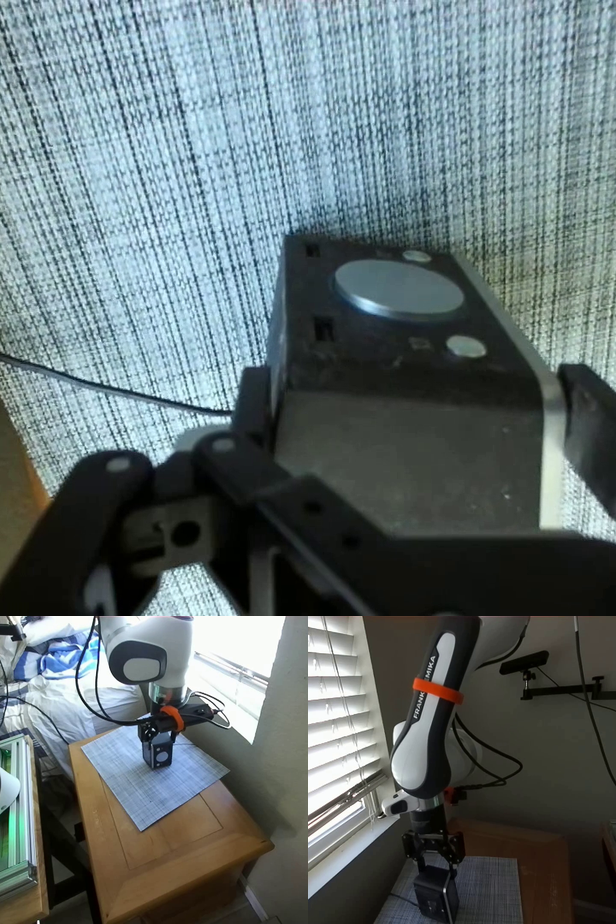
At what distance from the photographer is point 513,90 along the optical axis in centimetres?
22.5

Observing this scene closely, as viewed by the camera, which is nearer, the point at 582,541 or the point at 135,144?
the point at 582,541

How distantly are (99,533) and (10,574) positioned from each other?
1.3cm

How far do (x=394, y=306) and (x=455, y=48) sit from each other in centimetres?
9.9

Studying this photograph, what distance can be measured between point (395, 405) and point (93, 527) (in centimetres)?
7.3

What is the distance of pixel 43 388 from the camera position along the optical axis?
246mm

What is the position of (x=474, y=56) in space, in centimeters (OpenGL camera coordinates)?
(5.7, 8.6, -21.7)

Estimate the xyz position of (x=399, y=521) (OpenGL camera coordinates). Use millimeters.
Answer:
(22, -51, -150)

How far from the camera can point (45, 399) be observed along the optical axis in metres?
0.249

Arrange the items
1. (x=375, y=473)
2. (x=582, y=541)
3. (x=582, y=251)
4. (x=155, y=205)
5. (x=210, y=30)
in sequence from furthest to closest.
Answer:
(x=582, y=251)
(x=155, y=205)
(x=210, y=30)
(x=375, y=473)
(x=582, y=541)

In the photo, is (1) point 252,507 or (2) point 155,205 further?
(2) point 155,205

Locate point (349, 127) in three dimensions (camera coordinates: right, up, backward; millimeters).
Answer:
(14, 63, -221)

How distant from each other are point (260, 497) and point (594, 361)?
0.237 metres

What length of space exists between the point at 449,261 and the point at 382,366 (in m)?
0.096

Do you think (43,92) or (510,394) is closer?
(510,394)

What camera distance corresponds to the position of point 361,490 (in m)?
0.147

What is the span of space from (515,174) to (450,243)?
0.035 meters

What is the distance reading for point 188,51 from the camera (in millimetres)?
201

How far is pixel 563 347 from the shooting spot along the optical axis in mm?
281

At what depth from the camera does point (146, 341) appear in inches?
9.65

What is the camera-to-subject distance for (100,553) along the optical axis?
8.9 centimetres

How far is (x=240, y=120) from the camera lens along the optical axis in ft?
0.700

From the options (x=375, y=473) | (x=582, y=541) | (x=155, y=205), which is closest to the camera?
(x=582, y=541)
